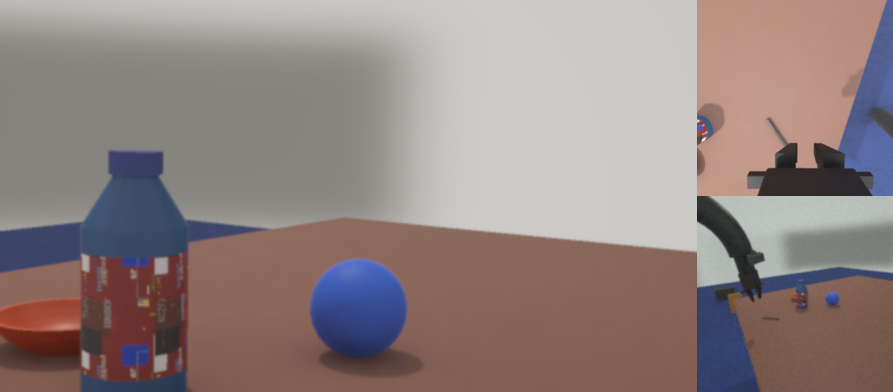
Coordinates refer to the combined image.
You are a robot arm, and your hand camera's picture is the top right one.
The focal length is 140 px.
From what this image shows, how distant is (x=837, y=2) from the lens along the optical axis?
218mm

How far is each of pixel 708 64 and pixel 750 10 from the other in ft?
0.446

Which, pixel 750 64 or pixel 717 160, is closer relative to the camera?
pixel 750 64

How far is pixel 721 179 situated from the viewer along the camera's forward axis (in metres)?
0.338

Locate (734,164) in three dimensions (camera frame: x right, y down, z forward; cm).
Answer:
(-14.0, 15.5, 32.1)

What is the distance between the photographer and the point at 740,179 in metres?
0.326

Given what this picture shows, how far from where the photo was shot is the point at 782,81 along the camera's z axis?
0.261 metres

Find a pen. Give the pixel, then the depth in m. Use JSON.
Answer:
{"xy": [776, 132], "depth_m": 0.275}

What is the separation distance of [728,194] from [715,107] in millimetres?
223

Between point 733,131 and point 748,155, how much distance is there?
62 millimetres

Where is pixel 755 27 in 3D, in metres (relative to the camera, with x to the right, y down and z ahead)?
(-0.072, -0.129, 0.252)

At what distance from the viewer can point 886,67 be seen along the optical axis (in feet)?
2.555

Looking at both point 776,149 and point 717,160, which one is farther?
point 717,160

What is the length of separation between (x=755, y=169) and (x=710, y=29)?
0.308 metres

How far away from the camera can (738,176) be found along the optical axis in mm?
325

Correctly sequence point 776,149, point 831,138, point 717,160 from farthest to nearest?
point 717,160 → point 776,149 → point 831,138

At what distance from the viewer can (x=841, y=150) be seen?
925 millimetres

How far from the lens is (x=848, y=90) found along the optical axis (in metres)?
0.240
